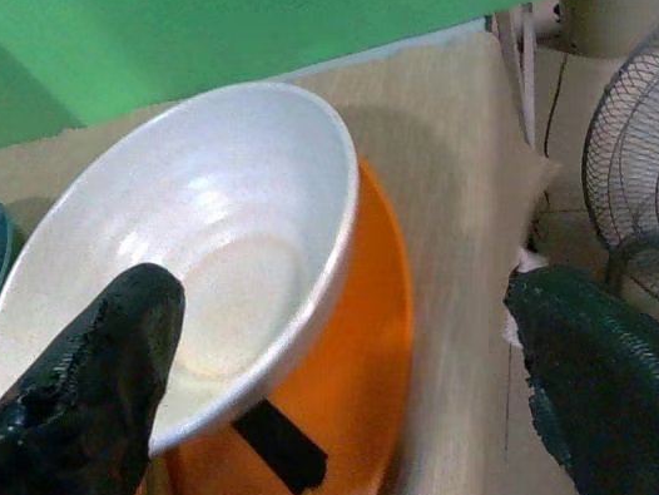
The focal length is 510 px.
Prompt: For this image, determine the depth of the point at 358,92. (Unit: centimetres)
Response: 30.4 cm

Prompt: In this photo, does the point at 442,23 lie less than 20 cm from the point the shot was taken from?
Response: no

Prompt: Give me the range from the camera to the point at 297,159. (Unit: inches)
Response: 8.3 in

